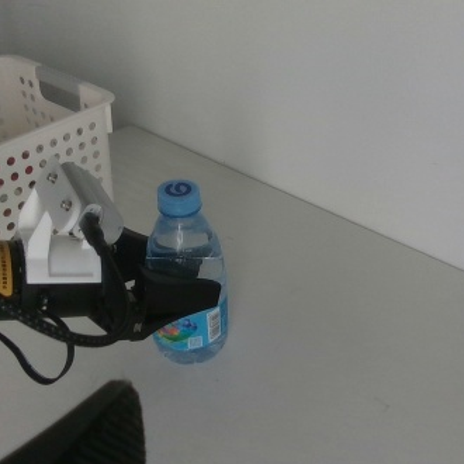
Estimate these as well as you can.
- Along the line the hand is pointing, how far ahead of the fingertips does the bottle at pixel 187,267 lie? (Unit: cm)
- 36.0 cm
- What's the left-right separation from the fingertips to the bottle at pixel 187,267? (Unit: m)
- Left: 0.098 m
